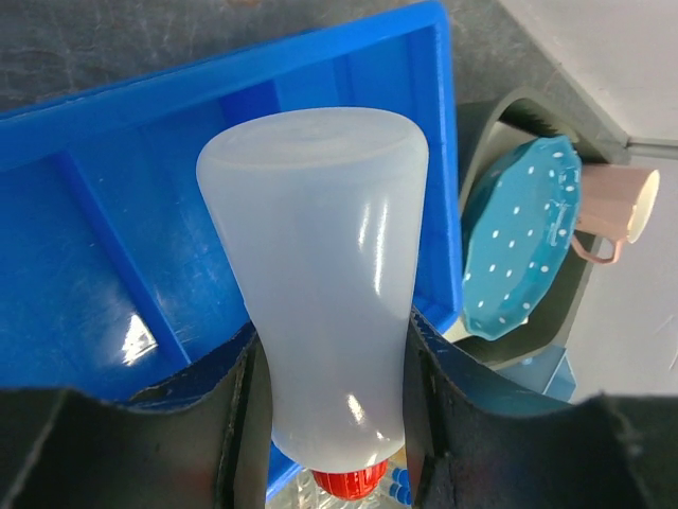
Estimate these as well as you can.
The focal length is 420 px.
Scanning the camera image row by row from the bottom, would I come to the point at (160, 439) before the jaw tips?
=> yes
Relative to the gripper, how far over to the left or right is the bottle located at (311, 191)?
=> left by 0.5 centimeters
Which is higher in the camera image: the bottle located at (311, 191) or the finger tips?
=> the bottle located at (311, 191)
